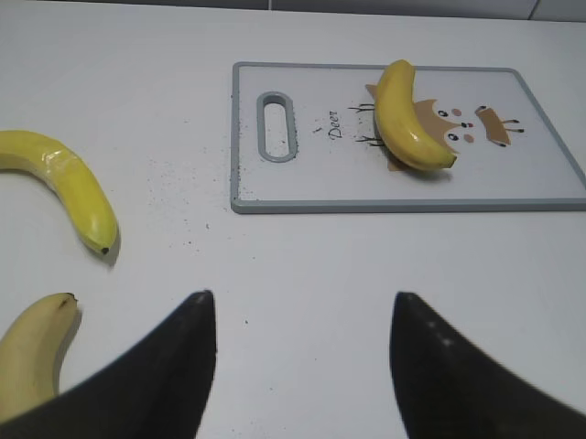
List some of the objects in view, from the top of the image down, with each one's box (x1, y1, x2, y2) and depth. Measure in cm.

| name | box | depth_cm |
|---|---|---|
| yellow banana | [374, 59, 456, 171] | 43.4 |
| gray cutting board | [231, 62, 586, 213] | 46.6 |
| yellow banana | [0, 131, 118, 254] | 36.6 |
| yellow banana | [0, 294, 78, 423] | 29.0 |

